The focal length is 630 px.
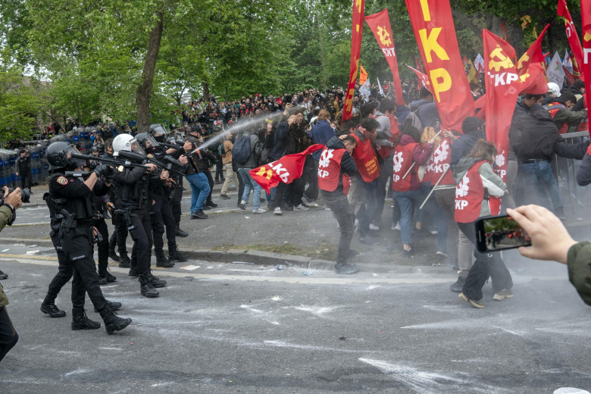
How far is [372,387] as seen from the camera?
4594mm

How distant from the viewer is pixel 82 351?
579 centimetres

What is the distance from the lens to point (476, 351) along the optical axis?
511 cm

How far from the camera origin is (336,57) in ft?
164

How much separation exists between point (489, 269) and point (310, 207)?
21.0ft

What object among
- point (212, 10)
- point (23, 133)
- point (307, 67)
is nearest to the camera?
point (212, 10)

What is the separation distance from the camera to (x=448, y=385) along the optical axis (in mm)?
4555

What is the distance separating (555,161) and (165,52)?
54.2 feet

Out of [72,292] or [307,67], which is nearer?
[72,292]

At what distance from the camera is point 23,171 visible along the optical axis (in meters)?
21.7

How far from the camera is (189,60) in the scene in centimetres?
2205

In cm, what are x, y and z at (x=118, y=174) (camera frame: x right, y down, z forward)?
(-213, -27, 754)

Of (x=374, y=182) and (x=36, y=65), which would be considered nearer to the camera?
(x=374, y=182)

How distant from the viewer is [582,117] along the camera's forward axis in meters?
9.20

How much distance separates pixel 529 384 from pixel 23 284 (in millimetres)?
6716

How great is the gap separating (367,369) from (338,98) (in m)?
16.8

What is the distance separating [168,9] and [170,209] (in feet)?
27.4

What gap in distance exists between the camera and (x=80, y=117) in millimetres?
25859

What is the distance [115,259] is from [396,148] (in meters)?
4.49

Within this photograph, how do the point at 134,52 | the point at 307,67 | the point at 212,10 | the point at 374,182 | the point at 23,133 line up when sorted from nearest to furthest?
the point at 374,182
the point at 212,10
the point at 134,52
the point at 23,133
the point at 307,67

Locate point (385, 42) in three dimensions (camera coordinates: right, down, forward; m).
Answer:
(1.55, -2.66, 10.78)

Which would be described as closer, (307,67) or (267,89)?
(267,89)

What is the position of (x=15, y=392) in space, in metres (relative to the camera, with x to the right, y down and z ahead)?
(-2.21, 1.55, 4.94)
